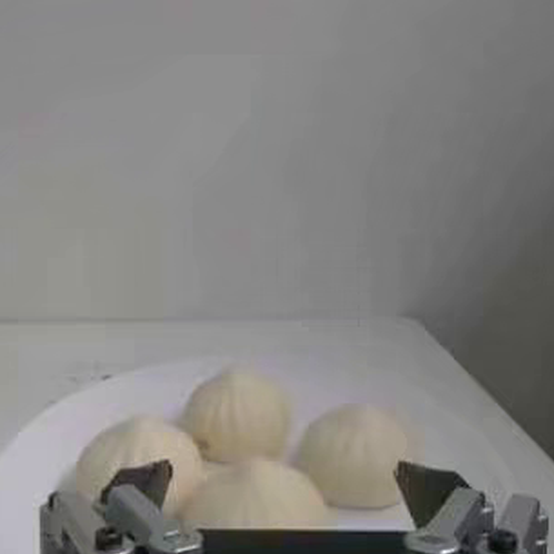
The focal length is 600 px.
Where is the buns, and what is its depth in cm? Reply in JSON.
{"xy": [242, 415], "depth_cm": 40.4}
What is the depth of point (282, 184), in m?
0.654
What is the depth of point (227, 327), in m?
0.676
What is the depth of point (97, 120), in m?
0.607
